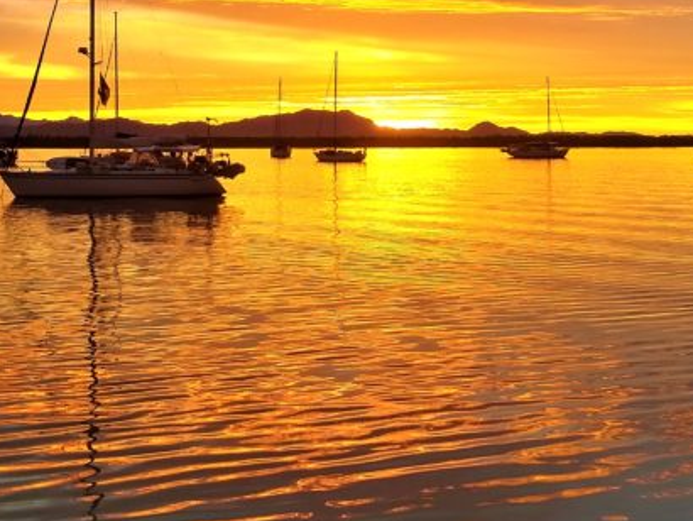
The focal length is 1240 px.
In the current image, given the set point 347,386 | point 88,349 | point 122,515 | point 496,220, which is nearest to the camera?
point 122,515

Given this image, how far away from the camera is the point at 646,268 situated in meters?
33.3

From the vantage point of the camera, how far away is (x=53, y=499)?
11450 mm

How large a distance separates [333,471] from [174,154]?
58.0 m

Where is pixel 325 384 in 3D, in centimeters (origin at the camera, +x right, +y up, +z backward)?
(-30, -167, -1721)

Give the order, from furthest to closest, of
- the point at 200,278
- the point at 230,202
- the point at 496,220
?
the point at 230,202, the point at 496,220, the point at 200,278

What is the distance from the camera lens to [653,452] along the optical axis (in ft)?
44.3

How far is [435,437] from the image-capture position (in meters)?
14.1

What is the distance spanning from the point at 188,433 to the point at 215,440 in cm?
47

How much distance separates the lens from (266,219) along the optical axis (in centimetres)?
5509

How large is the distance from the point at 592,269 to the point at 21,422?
68.5 ft

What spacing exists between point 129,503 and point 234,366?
7.35 metres

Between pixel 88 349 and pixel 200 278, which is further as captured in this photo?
pixel 200 278

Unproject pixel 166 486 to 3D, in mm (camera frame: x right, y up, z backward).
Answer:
(-1714, -2120, -12041)

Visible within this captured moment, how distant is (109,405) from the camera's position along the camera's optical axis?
51.7 ft

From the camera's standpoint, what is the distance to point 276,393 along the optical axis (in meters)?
16.5

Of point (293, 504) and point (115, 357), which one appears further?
point (115, 357)

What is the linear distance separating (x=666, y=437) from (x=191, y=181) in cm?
4567

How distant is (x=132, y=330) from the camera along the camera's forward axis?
22229mm

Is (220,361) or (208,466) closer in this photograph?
(208,466)

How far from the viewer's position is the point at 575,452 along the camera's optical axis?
13491 mm

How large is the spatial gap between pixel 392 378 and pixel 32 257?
67.2ft

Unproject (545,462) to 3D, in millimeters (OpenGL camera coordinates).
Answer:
(2019, -2038, -13060)
